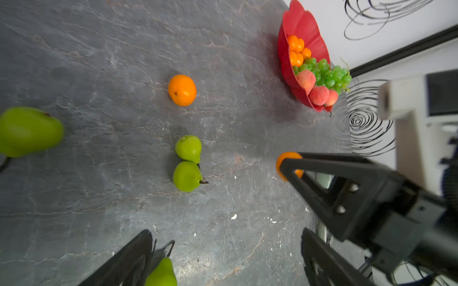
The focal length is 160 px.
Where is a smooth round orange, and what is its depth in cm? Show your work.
Location: (182, 86)
Edge pixels: (169, 94), (195, 86)
Apparent size = √((195 - 169)² + (94 - 86)²) = 27 px
True size ≈ 3.1 cm
Depth = focal length · true size / apparent size = 160 · 3.1 / 27 = 18.4 cm
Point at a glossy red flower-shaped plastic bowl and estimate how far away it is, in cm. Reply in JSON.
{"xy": [299, 24], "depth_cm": 40.9}
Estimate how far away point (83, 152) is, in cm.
14.3
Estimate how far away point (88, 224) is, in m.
0.14
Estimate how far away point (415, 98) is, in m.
0.12
